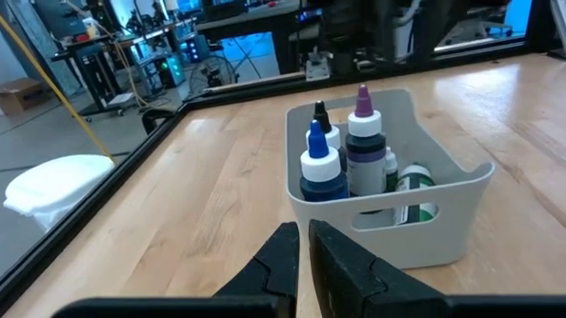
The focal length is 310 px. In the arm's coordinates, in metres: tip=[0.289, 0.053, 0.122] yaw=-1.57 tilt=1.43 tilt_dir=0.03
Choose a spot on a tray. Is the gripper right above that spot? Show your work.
Tray: pixel (421, 237)
Spot straight below the gripper: below the picture
Error right in the picture ≈ 0.078 m
Error up in the picture ≈ 0.083 m
Picture right, in the arm's axes = (cos(yaw), sin(yaw)) = (cos(-1.57), sin(-1.57)) = (0.001, -1.000)
Picture up, in the arm's axes = (-sin(yaw), cos(yaw)) = (1.000, 0.001)
Move = error right × picture right + error up × picture up = 0.078 × (0.001, -1.000) + 0.083 × (1.000, 0.001) = (0.083, -0.078) m
Target = tip + move = (0.289, 0.053) + (0.083, -0.078) = (0.372, -0.025) m
Distance to move = √(0.083² + (-0.078)²) = 0.114 m
Lined up (within 0.02 m)? 0.114 ≥ 0.02, so no
